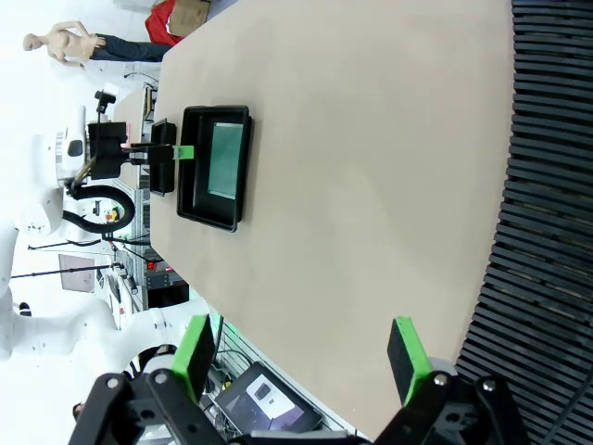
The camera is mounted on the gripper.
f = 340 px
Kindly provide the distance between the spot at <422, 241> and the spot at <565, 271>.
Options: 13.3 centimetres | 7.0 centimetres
13.3 centimetres
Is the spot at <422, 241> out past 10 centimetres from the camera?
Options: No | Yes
Yes
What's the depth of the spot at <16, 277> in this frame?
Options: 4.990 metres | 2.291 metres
2.291 metres
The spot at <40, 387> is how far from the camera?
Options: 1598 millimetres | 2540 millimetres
2540 millimetres
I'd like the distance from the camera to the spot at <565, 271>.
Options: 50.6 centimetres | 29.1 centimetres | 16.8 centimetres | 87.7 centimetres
16.8 centimetres
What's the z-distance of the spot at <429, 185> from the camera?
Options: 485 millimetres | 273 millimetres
273 millimetres
